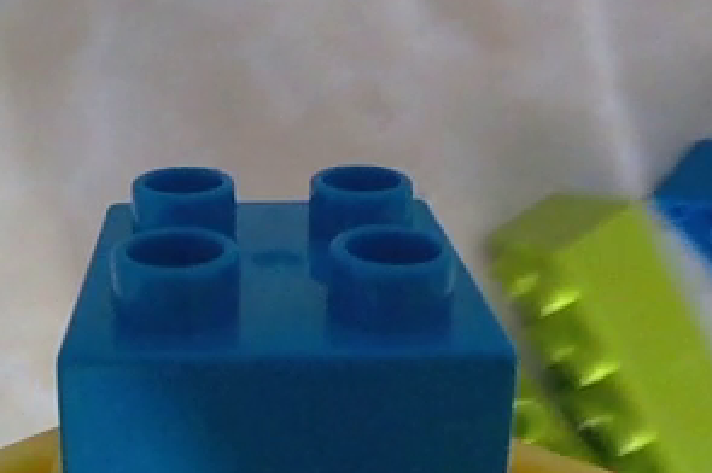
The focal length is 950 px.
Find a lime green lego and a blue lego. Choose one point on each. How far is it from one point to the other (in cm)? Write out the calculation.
Lime green lego: pixel (635, 380), depth ≈ 17.7 cm
Blue lego: pixel (286, 375), depth ≈ 6.5 cm
Difference across the image ≈ 7.3 cm
Depth difference = 17.7 - 6.5 = 11.2 cm
Total distance = √(difference across the image² + depth difference²) = √(7.3² + 11.2²) = 13.4 cm
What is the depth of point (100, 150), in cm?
19.0
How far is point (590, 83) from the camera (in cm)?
21.0
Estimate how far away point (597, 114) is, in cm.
21.0
